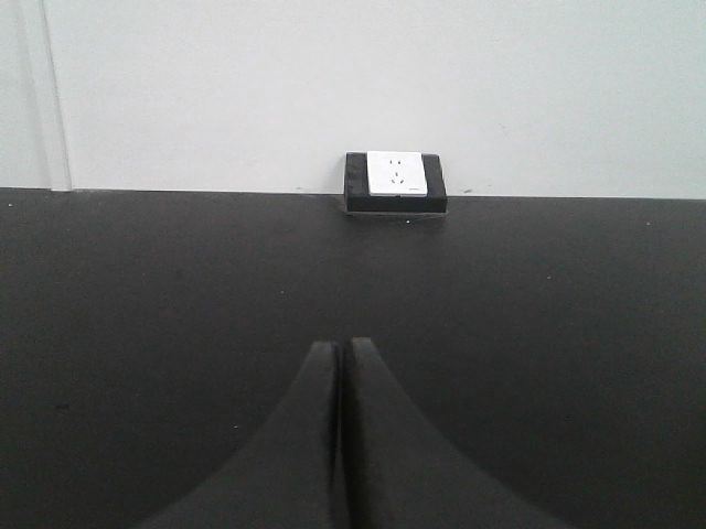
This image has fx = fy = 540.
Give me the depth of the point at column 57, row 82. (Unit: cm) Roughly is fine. 78 centimeters
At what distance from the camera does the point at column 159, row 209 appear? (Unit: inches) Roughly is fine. 30 inches
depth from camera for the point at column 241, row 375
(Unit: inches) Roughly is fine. 17 inches
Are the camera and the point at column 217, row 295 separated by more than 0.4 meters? Yes
